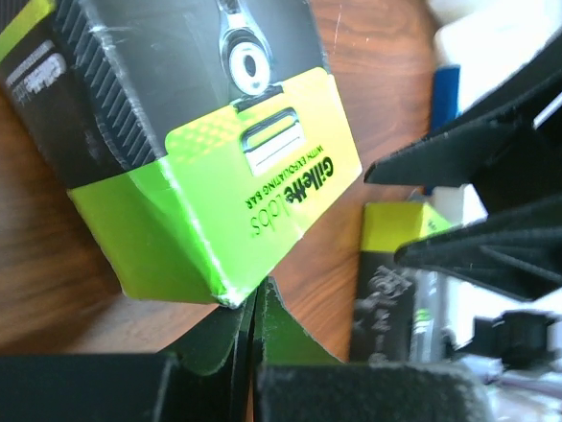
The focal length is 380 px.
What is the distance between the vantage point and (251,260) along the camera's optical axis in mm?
109

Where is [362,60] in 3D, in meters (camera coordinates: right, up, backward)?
(0.072, 0.133, -0.335)

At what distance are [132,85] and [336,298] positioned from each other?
24.4 centimetres

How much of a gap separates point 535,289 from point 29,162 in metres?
0.23

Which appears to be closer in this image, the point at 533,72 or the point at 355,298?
the point at 533,72

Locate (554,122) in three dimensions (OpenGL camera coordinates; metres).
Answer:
(0.145, 0.047, -0.198)

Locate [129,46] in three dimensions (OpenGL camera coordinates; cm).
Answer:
(-3.6, 3.9, -8.9)

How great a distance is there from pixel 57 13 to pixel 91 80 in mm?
15

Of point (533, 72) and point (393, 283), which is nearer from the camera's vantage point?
point (533, 72)

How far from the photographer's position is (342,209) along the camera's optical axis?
0.30 m

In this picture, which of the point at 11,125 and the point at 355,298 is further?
the point at 355,298

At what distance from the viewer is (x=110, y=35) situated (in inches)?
3.39

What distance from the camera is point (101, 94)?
0.293 ft

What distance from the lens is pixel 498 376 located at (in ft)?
1.72

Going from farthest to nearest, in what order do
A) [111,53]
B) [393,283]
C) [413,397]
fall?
[393,283]
[111,53]
[413,397]

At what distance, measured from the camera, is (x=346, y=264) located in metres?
0.31

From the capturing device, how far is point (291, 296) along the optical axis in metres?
0.25

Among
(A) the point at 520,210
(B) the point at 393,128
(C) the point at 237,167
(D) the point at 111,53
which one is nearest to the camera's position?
(D) the point at 111,53

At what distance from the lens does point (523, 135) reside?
203mm

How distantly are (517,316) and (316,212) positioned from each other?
1.725 feet

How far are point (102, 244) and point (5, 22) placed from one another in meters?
0.07

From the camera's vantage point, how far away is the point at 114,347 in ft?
0.48
